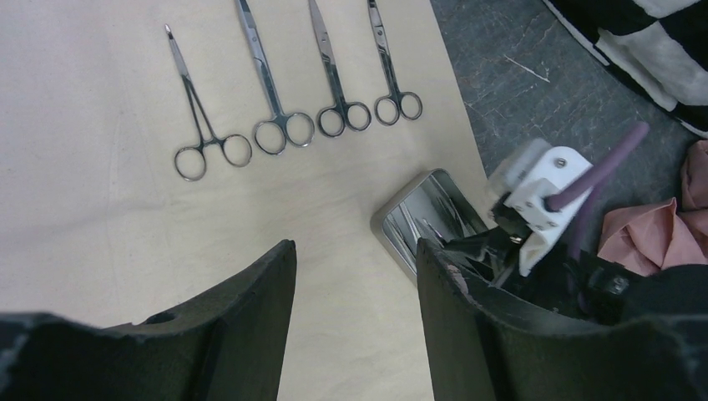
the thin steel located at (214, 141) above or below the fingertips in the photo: Above.
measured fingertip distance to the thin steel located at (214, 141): 20.5 centimeters.
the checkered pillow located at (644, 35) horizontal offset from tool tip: Right 30.2 centimeters.
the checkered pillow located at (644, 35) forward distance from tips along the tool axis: 28.9 centimeters.
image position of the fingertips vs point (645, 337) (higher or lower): Higher.
